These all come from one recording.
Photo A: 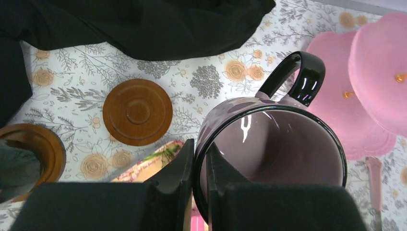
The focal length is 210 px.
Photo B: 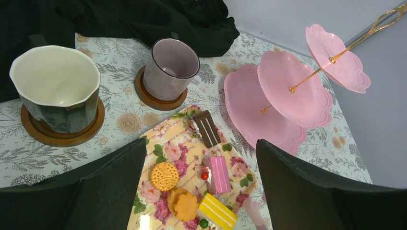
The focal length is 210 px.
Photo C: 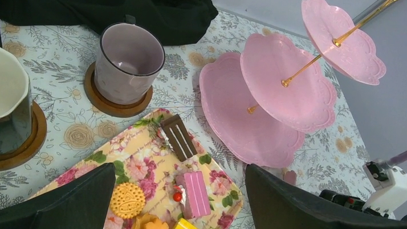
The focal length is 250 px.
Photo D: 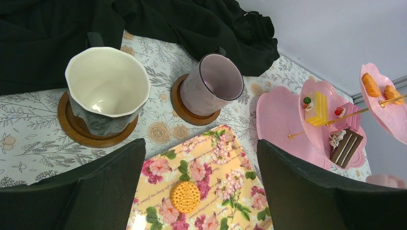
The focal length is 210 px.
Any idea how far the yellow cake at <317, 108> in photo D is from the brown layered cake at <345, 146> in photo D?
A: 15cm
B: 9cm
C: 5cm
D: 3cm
B
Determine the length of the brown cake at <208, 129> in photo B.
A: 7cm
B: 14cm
A
